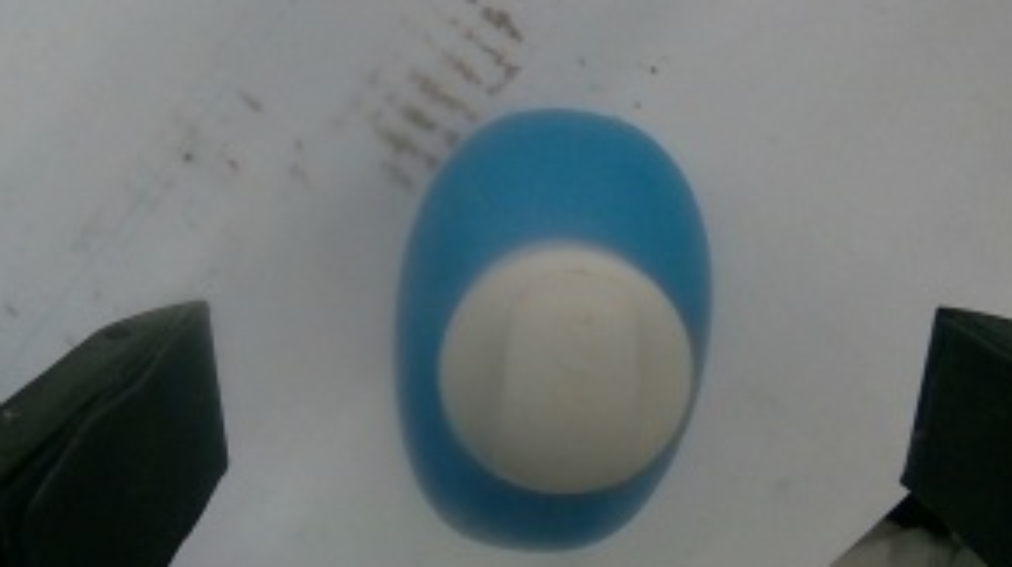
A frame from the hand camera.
What would you say the width of the white cap is? In millimeters, please.
Answer: 32 mm
